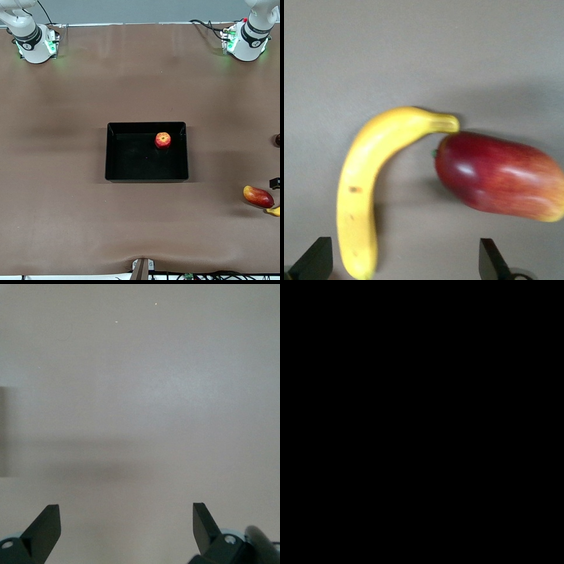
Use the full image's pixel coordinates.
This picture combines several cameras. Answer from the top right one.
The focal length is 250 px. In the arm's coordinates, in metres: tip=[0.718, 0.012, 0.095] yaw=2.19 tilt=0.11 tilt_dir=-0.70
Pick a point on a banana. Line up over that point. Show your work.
Banana: at (368, 186)
Spot straight below the gripper: (421, 205)
Error right in the picture ~ -0.045 m
Error up in the picture ~ 0.028 m
Picture right, in the arm's axes = (cos(yaw), sin(yaw)) = (cos(2.19), sin(2.19)) = (-0.580, 0.814)
Picture up, in the arm's axes = (-sin(yaw), cos(yaw)) = (-0.814, -0.580)
Move = error right * picture right + error up * picture up = -0.045 * (-0.580, 0.814) + 0.028 * (-0.814, -0.580) = (0.003, -0.053) m
New position = tip + move = (0.718, 0.012) + (0.003, -0.053) = (0.721, -0.041) m
Distance to move = sqrt(0.003**2 + (-0.053)**2) = 0.053 m
Lined up already (within 0.02 m)? 0.053 >= 0.02, so no
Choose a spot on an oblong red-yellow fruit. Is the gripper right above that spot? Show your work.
Oblong red-yellow fruit: at (503, 175)
Spot straight below the gripper: (421, 205)
Error right in the picture ~ 0.070 m
Error up in the picture ~ 0.043 m
Picture right, in the arm's axes = (cos(yaw), sin(yaw)) = (cos(2.19), sin(2.19)) = (-0.580, 0.814)
Picture up, in the arm's axes = (-sin(yaw), cos(yaw)) = (-0.814, -0.580)
Move = error right * picture right + error up * picture up = 0.070 * (-0.580, 0.814) + 0.043 * (-0.814, -0.580) = (-0.076, 0.032) m
New position = tip + move = (0.718, 0.012) + (-0.076, 0.032) = (0.642, 0.044) m
Distance to move = sqrt((-0.076)**2 + 0.032**2) = 0.082 m
Lined up (within 0.02 m)? 0.082 >= 0.02, so no
